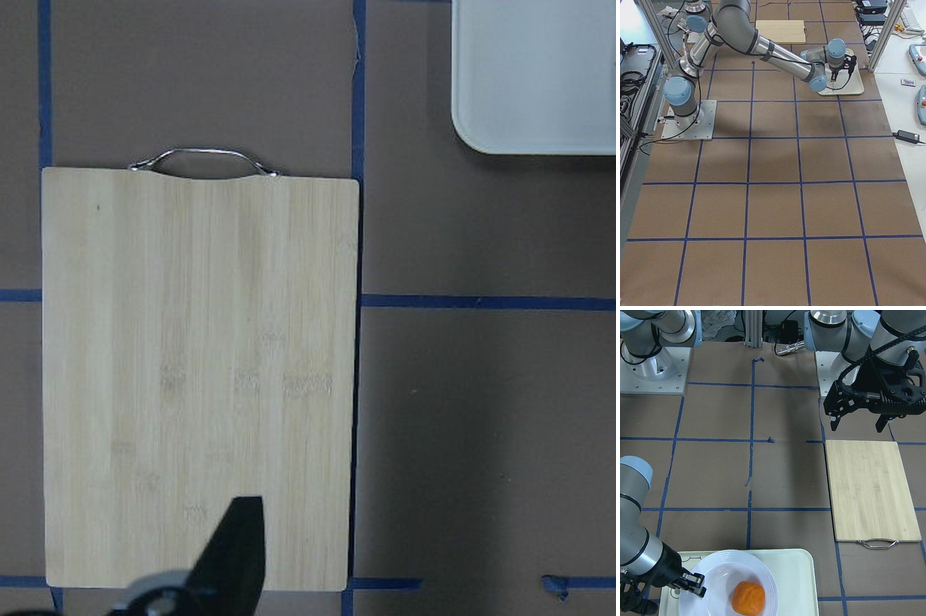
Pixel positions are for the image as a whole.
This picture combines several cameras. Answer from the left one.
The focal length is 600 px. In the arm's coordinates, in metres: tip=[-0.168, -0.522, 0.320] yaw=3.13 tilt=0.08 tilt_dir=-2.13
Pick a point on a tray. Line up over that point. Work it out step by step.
Tray: at (542, 76)
Spot straight below the gripper: (392, 362)
Offset right in the picture: about 0.121 m
Offset up in the picture: about 0.226 m
Picture right, in the arm's axes = (cos(yaw), sin(yaw)) = (cos(3.13), sin(3.13)) = (-1.000, 0.012)
Picture up, in the arm's axes = (-sin(yaw), cos(yaw)) = (-0.012, -1.000)
Move = offset right * picture right + offset up * picture up = 0.121 * (-1.000, 0.012) + 0.226 * (-0.012, -1.000) = (-0.124, -0.225) m
Goal = tip + move = (-0.168, -0.522) + (-0.124, -0.225) = (-0.292, -0.747) m
Length of the move = sqrt((-0.124)^2 + (-0.225)^2) = 0.257 m
Lined up to begin with (within 0.02 m)? 0.257 >= 0.02, so no
